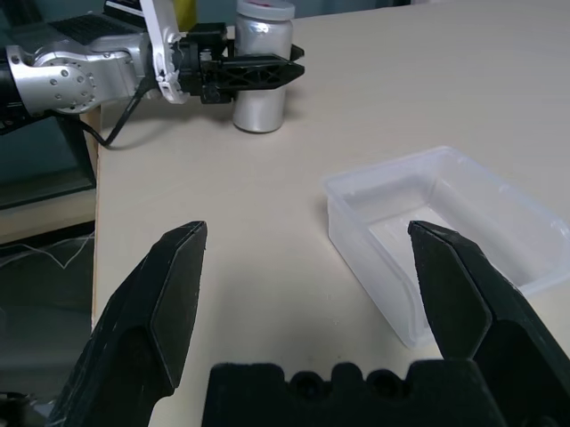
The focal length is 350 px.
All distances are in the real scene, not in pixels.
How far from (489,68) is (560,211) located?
1.061 ft

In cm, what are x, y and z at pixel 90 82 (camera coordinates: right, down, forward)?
(-16.1, -11.1, 29.8)

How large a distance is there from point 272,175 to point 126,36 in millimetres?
175

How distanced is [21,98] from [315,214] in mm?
258

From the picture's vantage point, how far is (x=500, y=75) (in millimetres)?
464

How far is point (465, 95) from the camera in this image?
41.6 cm

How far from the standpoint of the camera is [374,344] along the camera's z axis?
0.175 meters

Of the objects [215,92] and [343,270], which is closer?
[343,270]

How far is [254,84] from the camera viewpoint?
12.60 inches

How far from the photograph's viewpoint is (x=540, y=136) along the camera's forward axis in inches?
13.09

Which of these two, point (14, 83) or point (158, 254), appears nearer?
point (158, 254)

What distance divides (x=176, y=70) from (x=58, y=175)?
4.872ft

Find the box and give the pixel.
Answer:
(445, 221)

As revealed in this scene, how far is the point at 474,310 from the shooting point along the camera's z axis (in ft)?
0.276

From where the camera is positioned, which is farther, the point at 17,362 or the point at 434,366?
the point at 17,362

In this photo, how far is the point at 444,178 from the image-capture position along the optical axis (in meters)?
0.266

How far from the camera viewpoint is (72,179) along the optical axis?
1.497m

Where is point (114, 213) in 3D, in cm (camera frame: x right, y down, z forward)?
(-12.3, 0.1, 26.2)
